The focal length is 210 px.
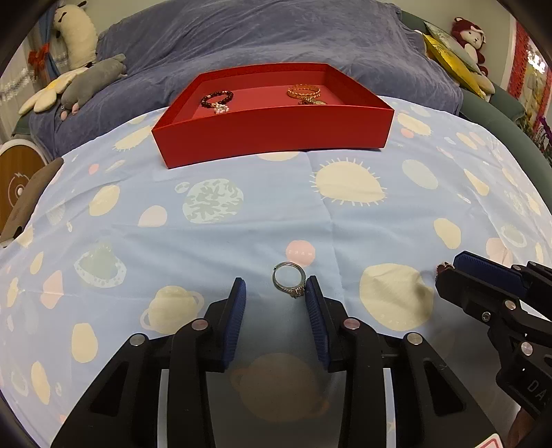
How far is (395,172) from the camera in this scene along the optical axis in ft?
0.618

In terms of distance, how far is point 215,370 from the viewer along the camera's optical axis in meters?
0.064

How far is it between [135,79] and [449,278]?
111.0 centimetres

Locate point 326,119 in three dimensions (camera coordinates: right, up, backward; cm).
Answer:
(4.6, 10.4, -17.5)

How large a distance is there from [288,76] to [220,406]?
45.2cm

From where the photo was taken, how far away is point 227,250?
0.141 metres

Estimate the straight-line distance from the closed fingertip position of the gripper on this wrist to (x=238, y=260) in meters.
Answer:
0.030

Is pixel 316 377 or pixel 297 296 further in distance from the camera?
pixel 297 296

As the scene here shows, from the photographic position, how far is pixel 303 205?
163 mm

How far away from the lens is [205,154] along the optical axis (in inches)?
7.62

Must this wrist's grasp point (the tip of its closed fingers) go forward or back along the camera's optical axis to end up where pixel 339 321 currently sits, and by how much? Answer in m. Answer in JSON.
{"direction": "back", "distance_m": 0.049}

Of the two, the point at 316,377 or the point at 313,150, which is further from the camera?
the point at 313,150

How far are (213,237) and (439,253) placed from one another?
0.578 ft

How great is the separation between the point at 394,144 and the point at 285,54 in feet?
2.225

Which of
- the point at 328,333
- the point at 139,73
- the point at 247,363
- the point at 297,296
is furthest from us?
the point at 139,73

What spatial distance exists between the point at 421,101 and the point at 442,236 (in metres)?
0.938

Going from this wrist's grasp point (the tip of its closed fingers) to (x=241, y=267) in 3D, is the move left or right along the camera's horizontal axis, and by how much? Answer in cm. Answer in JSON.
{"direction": "left", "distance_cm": 2.3}

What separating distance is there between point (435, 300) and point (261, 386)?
0.125 metres

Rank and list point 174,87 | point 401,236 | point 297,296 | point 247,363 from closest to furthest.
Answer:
point 247,363 → point 297,296 → point 401,236 → point 174,87

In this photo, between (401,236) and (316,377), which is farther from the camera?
(401,236)

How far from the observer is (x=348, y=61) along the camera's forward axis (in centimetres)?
60.9

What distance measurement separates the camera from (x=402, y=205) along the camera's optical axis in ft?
0.533

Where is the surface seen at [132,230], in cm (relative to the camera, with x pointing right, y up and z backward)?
(-12.3, 0.1, -15.2)

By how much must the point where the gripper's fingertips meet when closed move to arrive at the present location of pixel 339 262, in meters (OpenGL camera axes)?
(0.041, 0.015, -0.004)

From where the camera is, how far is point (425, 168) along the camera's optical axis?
0.643 ft

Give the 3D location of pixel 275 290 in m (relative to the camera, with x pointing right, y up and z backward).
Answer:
(-0.001, -0.035, -0.125)

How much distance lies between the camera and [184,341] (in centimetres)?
6.5
